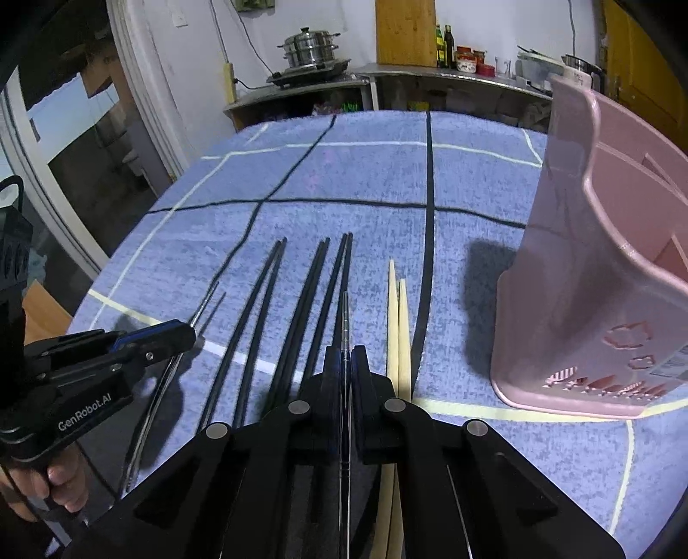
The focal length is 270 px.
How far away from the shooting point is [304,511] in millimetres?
97

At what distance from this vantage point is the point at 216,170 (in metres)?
0.35

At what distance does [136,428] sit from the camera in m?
0.13

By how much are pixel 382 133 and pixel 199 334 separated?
34.8cm

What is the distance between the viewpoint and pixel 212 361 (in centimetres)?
15.9

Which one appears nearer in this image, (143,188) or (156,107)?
(156,107)

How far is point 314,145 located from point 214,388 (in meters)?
0.33

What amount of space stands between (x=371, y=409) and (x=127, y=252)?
362 mm

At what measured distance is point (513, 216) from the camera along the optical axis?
7.60 inches

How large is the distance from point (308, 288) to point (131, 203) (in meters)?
3.22

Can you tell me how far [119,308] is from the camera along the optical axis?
0.21 meters

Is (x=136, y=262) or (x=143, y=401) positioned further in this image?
(x=136, y=262)

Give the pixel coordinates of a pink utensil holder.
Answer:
(602, 257)

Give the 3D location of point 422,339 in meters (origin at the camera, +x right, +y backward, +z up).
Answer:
(0.047, -0.145, -0.029)

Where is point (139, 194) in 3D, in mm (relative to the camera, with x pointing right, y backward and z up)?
(-2322, -2236, 1088)

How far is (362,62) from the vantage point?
1.05 m

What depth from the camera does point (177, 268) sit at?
0.22m

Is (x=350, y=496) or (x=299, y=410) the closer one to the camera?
(x=299, y=410)
